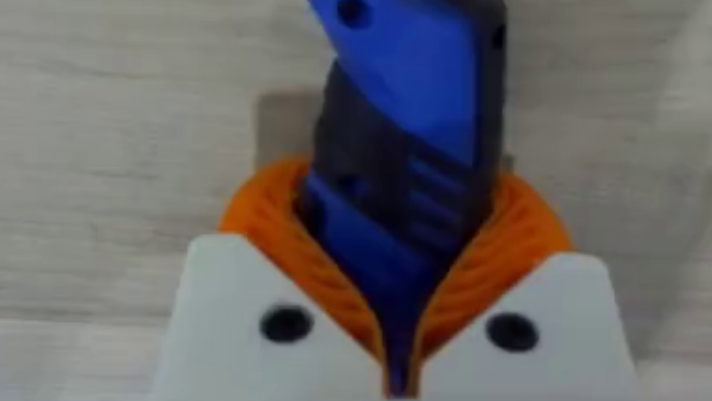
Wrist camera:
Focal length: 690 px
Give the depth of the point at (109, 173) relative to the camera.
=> 20.5 cm
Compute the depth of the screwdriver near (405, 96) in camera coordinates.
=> 16.1 cm
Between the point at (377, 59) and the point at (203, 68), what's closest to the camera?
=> The point at (377, 59)
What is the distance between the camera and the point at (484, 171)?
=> 16.8 cm
